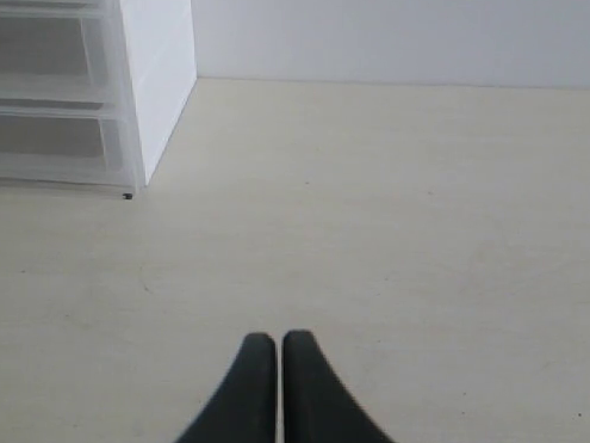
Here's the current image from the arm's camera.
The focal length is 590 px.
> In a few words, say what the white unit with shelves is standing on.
the pale floor
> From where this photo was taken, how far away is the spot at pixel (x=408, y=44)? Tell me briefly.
Around 64.3 cm.
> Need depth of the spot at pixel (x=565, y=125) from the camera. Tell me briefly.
The spot at pixel (x=565, y=125) sits about 60.1 cm away.
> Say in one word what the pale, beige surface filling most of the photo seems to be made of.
wood
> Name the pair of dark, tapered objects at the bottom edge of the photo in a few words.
gripper fingers
